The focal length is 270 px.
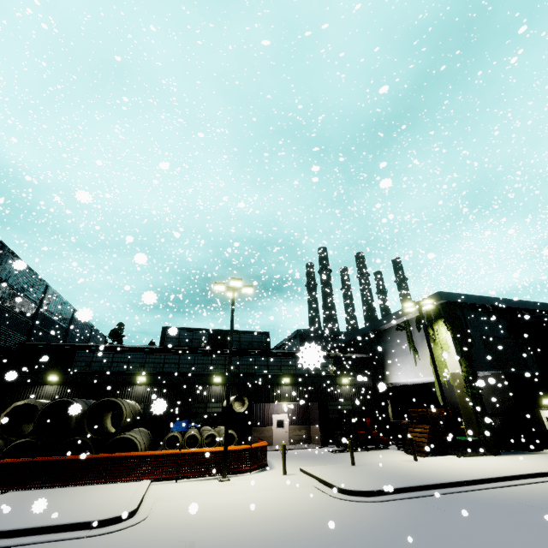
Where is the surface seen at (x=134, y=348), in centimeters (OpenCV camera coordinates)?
(-1150, 609, 2252)

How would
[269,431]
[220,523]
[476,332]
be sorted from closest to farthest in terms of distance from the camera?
1. [220,523]
2. [476,332]
3. [269,431]

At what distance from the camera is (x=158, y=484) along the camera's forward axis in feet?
41.0

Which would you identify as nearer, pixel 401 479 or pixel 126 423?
pixel 401 479

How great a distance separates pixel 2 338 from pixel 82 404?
48.9 ft

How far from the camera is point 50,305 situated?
29953 millimetres

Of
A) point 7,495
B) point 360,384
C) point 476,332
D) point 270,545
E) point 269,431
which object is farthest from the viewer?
point 360,384

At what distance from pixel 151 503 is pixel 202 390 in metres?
12.7

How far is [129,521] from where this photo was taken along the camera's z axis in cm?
844

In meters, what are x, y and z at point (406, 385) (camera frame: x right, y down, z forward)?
(13.99, 11.82, 28.98)

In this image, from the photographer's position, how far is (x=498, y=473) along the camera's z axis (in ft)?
40.2

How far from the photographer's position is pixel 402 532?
7473 millimetres

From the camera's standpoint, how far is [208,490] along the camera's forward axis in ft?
37.3

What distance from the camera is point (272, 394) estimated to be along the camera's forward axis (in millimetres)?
24047

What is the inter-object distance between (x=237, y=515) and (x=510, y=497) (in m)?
10.0

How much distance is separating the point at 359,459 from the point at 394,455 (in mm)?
3153

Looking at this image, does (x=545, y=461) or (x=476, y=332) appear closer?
(x=545, y=461)

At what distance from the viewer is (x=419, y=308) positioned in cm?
2062

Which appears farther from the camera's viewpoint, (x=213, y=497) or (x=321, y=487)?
(x=321, y=487)

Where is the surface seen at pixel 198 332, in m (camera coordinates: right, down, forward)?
(-7.64, 5.92, 27.64)

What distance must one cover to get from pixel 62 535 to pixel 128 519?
171cm

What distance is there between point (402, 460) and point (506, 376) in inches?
423

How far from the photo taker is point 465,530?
24.6ft
